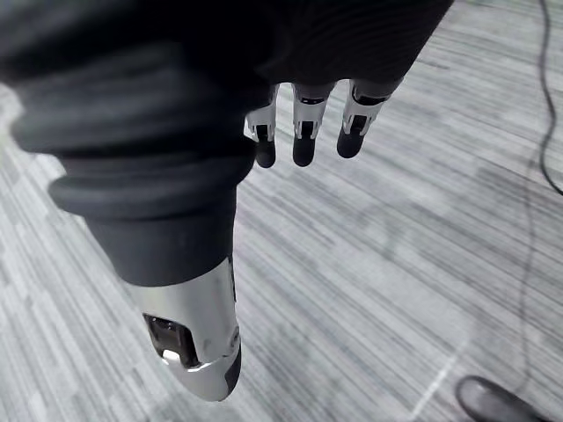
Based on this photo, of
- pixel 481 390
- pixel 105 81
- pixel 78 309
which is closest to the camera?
pixel 105 81

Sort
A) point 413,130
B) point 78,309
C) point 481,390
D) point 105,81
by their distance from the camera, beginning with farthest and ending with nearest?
point 78,309 > point 413,130 > point 481,390 > point 105,81

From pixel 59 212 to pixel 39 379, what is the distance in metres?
0.509

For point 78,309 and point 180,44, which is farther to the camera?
point 78,309

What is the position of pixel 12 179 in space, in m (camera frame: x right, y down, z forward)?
(-1.057, -0.159, 1.068)

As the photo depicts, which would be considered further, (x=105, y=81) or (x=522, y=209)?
(x=522, y=209)

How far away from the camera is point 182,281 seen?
0.052 metres

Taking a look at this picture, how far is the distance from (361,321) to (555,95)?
59.5 centimetres

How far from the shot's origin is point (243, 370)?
1.787 ft

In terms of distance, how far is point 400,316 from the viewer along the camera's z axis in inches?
19.30

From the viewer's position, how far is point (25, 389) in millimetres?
710

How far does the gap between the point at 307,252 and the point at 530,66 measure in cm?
61.7

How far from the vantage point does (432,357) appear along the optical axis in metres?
0.455

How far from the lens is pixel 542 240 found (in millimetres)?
455

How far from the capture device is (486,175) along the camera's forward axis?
1.689 ft

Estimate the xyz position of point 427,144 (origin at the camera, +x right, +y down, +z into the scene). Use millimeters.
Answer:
(332, -160, 570)

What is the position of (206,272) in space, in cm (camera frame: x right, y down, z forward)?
(-1.4, 1.1, 5.4)

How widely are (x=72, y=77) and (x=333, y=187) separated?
0.603 meters

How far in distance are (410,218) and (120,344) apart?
2.423ft

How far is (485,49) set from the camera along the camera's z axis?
0.594 metres

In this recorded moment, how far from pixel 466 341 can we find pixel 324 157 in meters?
0.458

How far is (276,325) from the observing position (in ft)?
1.819

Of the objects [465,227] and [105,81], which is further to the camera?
[465,227]
